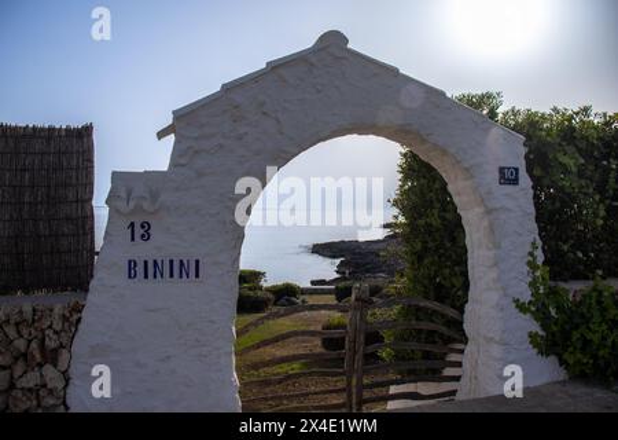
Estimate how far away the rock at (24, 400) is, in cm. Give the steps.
Endpoints: (7, 401), (37, 401)
Real size ≈ 21.9 cm
Apparent size = 37 − 7 = 30 px
Focal length ≈ 530 px
Depth = focal length × real size ÷ apparent size = 530 × 21.9 ÷ 30 = 386.9 cm
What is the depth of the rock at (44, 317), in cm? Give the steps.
Endpoints: (43, 304), (43, 331)
Real size ≈ 20.0 cm
Apparent size = 331 − 304 = 27 px
Depth = focal length × real size ÷ apparent size = 530 × 20.0 ÷ 27 = 392.6 cm
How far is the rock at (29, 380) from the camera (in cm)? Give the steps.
Endpoints: (16, 382), (40, 379)
Real size ≈ 18.3 cm
Apparent size = √((40 − 16)² + (382 − 379)²) = 24 px
Depth = focal length × real size ÷ apparent size = 530 × 18.3 ÷ 24 = 404.1 cm
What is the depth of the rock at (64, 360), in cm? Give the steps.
Endpoints: (65, 348), (61, 371)
Real size ≈ 17.5 cm
Apparent size = √((65 − 61)² + (371 − 348)²) = 23 px
Depth = focal length × real size ÷ apparent size = 530 × 17.5 ÷ 23 = 403.3 cm
